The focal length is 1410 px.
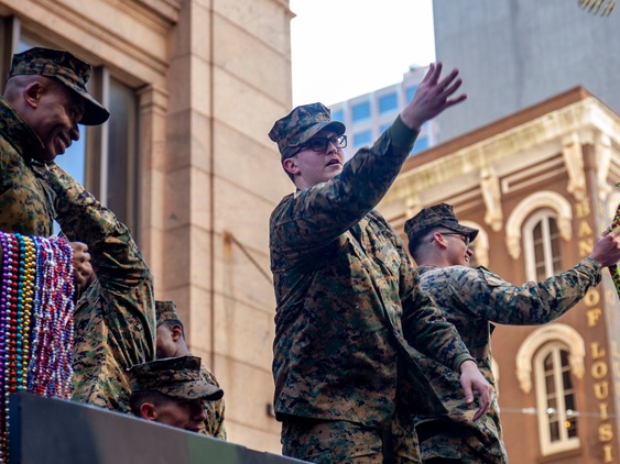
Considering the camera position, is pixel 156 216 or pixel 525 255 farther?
pixel 525 255

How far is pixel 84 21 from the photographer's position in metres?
14.5

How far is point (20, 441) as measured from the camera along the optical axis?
3.01 m

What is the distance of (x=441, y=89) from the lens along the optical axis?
500 cm

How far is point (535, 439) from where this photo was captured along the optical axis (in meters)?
28.8

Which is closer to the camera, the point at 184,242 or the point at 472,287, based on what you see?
the point at 472,287

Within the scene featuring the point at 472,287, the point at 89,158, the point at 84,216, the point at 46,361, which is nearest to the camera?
the point at 46,361

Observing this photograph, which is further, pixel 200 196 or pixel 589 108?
pixel 589 108

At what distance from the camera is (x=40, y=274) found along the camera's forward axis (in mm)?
4207

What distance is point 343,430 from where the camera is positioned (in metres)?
5.43

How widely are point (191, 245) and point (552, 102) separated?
1713 centimetres

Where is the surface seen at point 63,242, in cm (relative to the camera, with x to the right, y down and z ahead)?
(-74, 3, 432)

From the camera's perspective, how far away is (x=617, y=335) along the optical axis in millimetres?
28449

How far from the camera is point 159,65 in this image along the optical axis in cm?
1538

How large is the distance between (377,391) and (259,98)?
10.7 meters

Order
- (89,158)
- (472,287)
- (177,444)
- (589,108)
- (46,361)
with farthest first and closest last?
1. (589,108)
2. (89,158)
3. (472,287)
4. (46,361)
5. (177,444)

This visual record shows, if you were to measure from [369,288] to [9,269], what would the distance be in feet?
6.13

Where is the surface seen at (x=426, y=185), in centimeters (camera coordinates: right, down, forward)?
(272, -109, 3285)

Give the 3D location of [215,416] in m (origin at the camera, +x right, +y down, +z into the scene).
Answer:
(-0.42, 0.83, 6.37)

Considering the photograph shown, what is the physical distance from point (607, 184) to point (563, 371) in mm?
4183

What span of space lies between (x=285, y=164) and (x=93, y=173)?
29.0 ft

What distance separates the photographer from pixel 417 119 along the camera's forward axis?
499cm

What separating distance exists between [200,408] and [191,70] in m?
9.97
